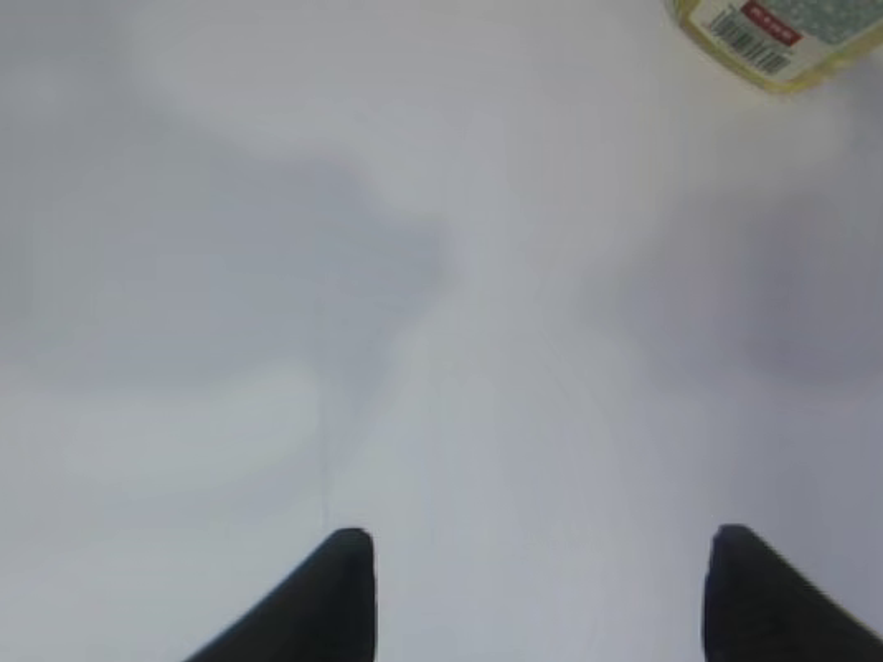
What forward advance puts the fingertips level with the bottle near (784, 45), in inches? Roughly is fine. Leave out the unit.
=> 6
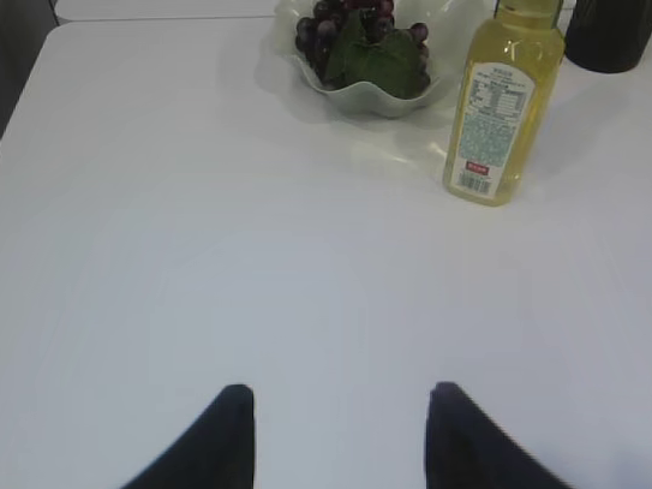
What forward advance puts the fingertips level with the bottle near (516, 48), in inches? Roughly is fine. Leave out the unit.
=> 11
